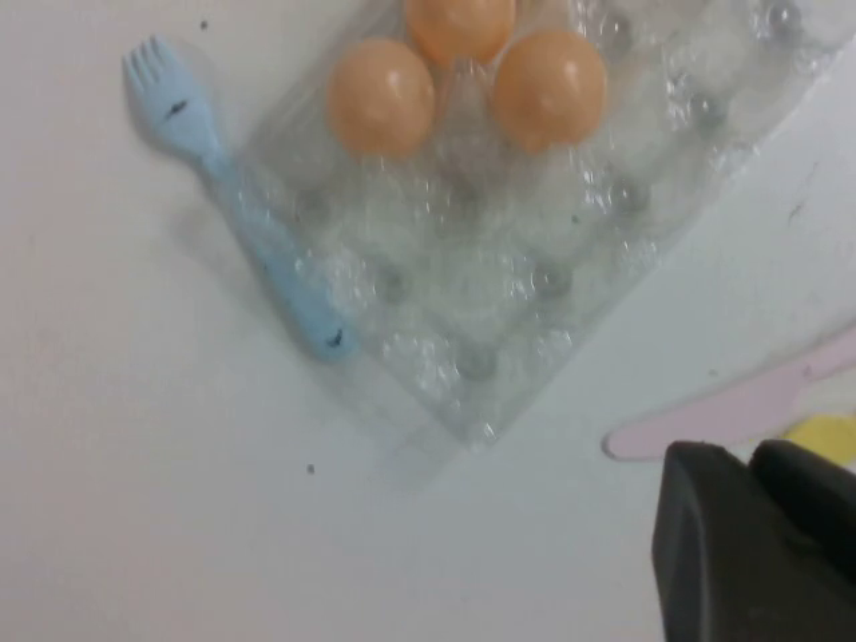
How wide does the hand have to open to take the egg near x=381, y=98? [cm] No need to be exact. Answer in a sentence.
Width-wise, the egg near x=381, y=98 comes in at 4 cm.
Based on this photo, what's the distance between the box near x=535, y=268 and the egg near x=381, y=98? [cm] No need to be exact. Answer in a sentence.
In the real scene, the box near x=535, y=268 and the egg near x=381, y=98 are separated by 10 cm, point to point.
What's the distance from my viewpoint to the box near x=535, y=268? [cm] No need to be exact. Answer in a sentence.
The estimated depth of the box near x=535, y=268 from the camera is 36 cm.
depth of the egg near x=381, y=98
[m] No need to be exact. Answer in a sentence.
Along the camera's viewing axis, the egg near x=381, y=98 is 0.33 m out.
